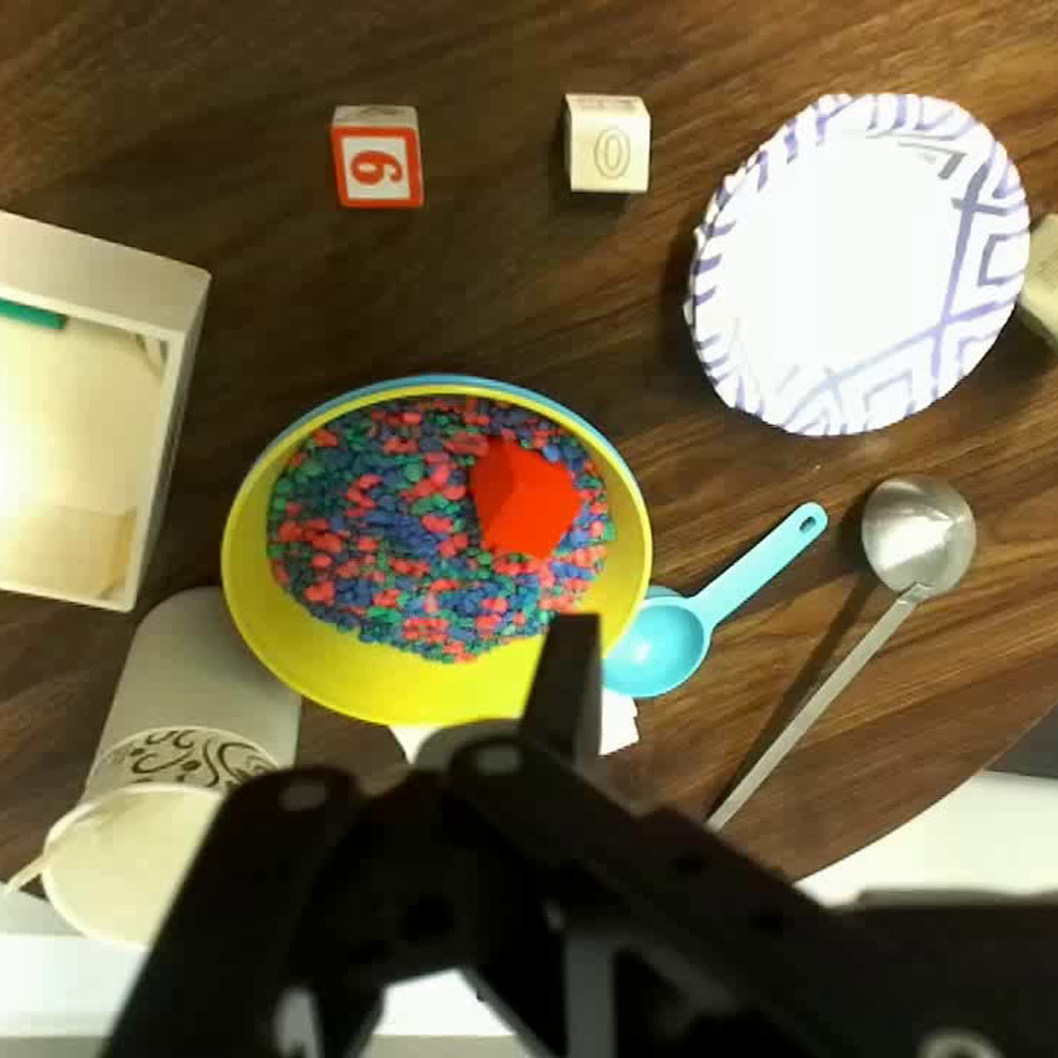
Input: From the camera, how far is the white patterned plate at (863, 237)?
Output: 47.9 cm.
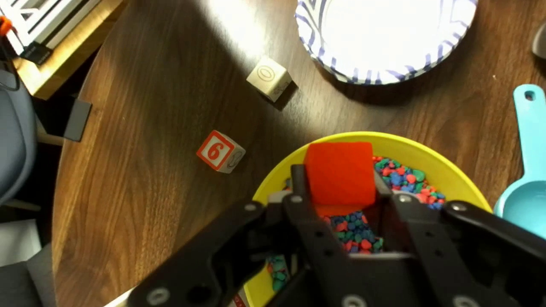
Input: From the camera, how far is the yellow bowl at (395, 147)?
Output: 22.8 cm.
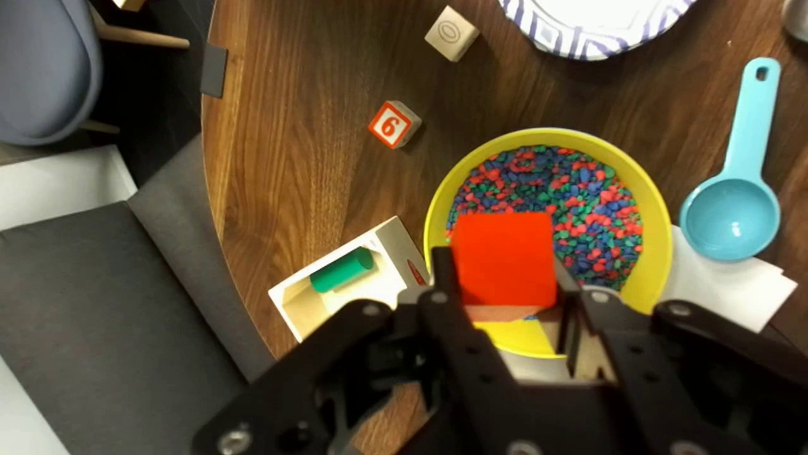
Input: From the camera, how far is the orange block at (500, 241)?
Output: 15.0 cm.
